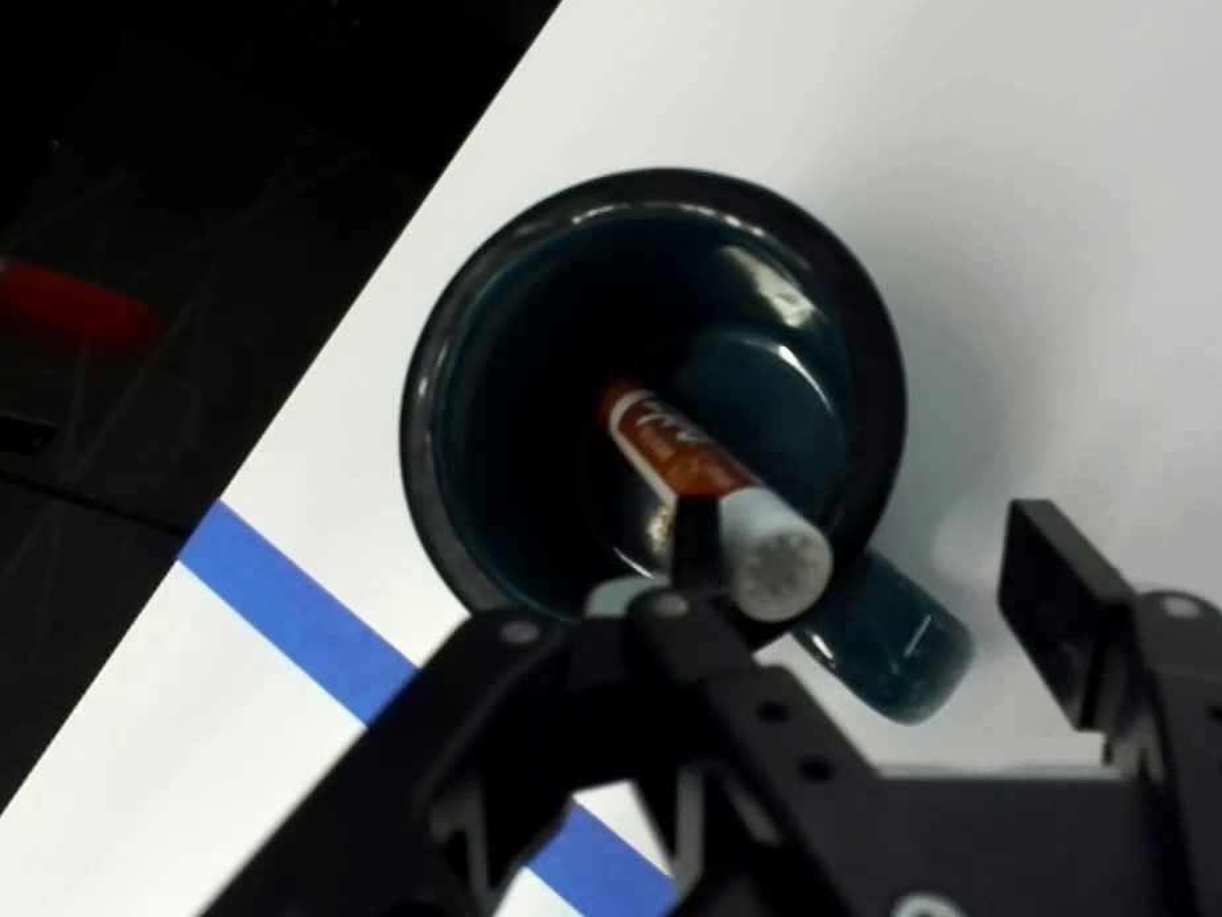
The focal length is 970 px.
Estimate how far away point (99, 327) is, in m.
0.454
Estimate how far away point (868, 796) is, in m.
0.083
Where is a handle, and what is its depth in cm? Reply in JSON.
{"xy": [896, 645], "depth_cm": 18.7}
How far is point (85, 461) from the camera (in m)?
1.304
